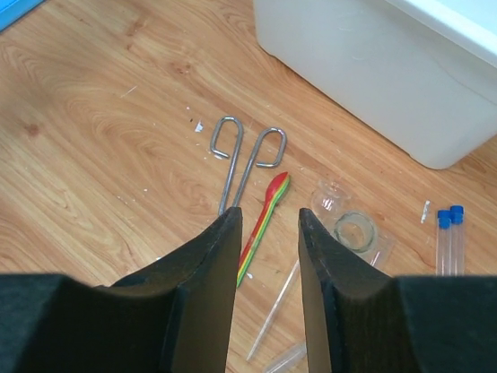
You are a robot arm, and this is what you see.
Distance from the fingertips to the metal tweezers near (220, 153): 23 centimetres.
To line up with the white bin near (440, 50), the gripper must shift right.
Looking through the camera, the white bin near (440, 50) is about 25 centimetres away.
